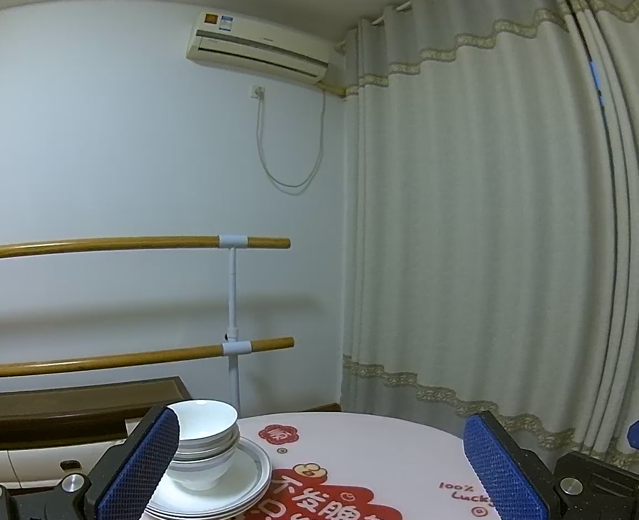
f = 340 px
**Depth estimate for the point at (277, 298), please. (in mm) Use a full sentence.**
In this image, the depth of the point at (277, 298) is roughly 2390mm.

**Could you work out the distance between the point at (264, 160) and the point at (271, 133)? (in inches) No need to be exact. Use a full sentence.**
The straight-line distance between the point at (264, 160) and the point at (271, 133) is 8in.

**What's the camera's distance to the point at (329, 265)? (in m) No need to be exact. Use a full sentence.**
In camera coordinates, the point at (329, 265) has a depth of 2.53m.

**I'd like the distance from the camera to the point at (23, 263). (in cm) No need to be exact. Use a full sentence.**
The point at (23, 263) is at a depth of 150cm.

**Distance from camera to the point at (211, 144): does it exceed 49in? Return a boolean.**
True

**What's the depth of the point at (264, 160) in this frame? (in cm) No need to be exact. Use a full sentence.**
The point at (264, 160) appears at a camera distance of 231cm.

